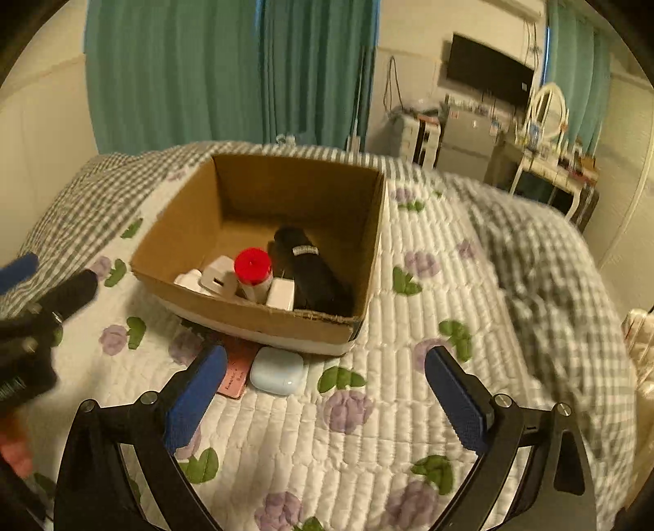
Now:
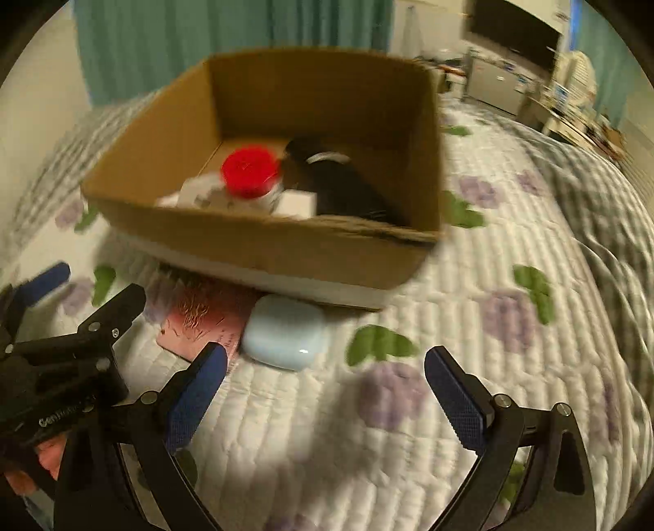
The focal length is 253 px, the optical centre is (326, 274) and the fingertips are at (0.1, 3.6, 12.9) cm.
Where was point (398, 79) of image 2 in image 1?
[357, 182]
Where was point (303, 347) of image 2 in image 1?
[290, 380]
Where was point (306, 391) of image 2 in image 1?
[292, 409]
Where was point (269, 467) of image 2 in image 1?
[268, 459]
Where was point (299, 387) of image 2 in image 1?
[287, 406]
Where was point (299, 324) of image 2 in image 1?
[287, 365]
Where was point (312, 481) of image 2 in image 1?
[296, 468]
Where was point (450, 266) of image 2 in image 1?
[392, 323]
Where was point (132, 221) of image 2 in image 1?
[165, 293]
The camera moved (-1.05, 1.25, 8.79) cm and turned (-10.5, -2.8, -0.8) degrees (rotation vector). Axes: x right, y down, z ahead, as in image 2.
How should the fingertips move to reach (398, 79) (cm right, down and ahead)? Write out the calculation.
Match in image 1: (357, 182)
Lens distortion: too large to triangulate
Estimated depth ≈ 16.4 cm
Right of the camera ≈ 6.2 cm
Down from the camera ≈ -17.0 cm
Offset = (right, down, depth) − fingertips = (6.2, -17.0, 16.4) − (0.1, 3.6, 12.9) = (6.1, -20.6, 3.5) cm
Would the fingertips close on that exact spot? no
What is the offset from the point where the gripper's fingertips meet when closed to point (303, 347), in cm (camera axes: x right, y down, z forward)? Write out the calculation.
Match in image 1: (290, 380)
Lens distortion: too large to triangulate
Estimated depth ≈ 14.5 cm
Right of the camera = (x − centre x) × depth ÷ focal length = (303 − 326) × 14.5 ÷ 253 = -1.3 cm
Down from the camera = (y − centre y) × depth ÷ focal length = (347 − 274) × 14.5 ÷ 253 = 4.2 cm
Offset = (right, down, depth) − fingertips = (-1.3, 4.2, 14.5) − (0.1, 3.6, 12.9) = (-1.4, 0.6, 1.6) cm
Would the fingertips close on that exact spot? maybe
